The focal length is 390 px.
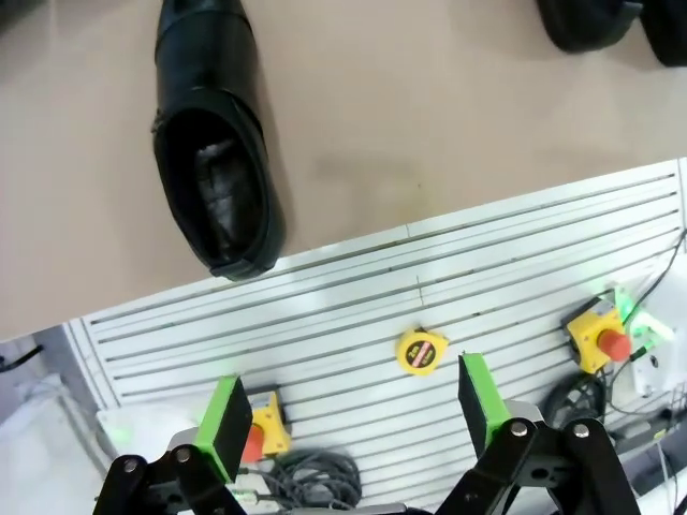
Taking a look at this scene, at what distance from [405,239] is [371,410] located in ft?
0.806

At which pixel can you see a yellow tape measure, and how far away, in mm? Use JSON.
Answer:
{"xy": [421, 350], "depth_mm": 486}

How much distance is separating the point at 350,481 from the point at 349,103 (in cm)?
52.3

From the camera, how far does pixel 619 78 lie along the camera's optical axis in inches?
12.00

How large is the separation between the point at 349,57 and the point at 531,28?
0.181m

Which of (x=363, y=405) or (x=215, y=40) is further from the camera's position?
(x=363, y=405)

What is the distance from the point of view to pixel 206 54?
0.760 feet

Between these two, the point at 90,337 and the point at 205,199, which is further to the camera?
the point at 90,337

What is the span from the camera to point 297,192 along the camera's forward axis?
1.057 ft

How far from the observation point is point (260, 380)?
0.510 metres

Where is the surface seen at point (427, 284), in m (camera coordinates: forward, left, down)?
(0.489, -0.105, 0.026)

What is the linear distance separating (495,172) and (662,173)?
40.3 centimetres

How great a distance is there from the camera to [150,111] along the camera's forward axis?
0.300 metres

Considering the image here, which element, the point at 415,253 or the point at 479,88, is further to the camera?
the point at 415,253

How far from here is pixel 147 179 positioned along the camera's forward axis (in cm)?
31.3

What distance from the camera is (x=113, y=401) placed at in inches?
20.21

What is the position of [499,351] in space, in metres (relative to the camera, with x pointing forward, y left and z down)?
(0.515, -0.218, 0.124)

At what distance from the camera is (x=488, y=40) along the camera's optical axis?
0.974 feet
